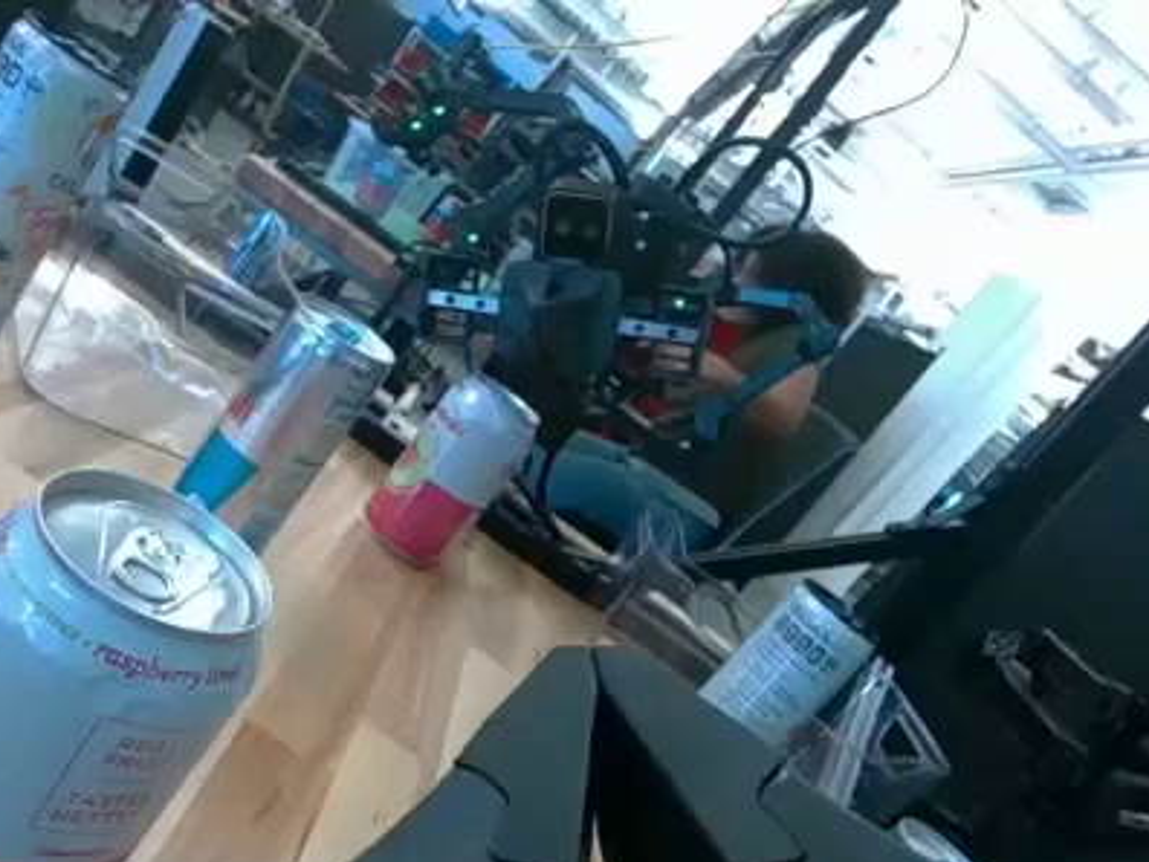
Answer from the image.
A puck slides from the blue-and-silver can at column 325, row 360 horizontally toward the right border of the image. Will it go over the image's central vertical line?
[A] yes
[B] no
[A] yes

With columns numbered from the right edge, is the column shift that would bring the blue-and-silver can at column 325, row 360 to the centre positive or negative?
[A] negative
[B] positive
[A] negative

